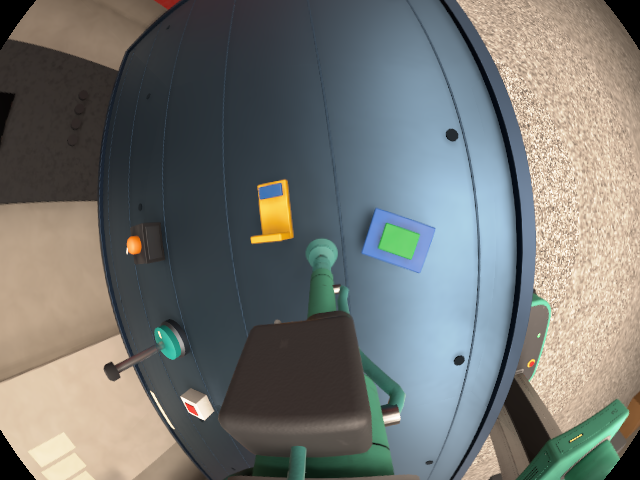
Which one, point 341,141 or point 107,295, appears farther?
point 107,295

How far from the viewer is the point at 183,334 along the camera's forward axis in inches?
17.35

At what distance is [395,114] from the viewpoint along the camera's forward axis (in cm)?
28.0

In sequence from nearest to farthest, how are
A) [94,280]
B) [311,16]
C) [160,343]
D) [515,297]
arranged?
[515,297] → [311,16] → [160,343] → [94,280]

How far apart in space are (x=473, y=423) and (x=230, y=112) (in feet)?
2.627

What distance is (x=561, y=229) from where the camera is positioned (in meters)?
0.745

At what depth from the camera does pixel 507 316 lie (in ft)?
0.837

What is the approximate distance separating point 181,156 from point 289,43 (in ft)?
1.065

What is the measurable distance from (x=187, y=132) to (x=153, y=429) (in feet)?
10.529

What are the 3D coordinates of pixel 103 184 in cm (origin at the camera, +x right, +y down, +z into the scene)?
(-82.8, -21.2, 55.2)

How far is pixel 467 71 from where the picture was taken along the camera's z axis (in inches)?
9.18

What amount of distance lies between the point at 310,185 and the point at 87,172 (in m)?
2.565

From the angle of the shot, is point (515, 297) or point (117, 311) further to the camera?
point (117, 311)

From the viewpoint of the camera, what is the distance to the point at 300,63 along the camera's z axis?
0.309 metres

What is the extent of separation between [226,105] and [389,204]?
357 millimetres

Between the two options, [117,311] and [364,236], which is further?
[117,311]

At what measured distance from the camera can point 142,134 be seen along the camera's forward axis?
449 mm

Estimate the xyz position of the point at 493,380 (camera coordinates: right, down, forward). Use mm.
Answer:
(317, 256, 264)

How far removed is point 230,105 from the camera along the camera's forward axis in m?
0.355

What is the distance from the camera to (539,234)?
80.4cm

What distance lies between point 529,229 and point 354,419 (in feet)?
1.164

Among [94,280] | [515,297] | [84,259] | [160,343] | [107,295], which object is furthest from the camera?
[107,295]

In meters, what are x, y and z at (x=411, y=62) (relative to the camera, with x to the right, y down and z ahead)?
(0.147, -0.285, 0.259)
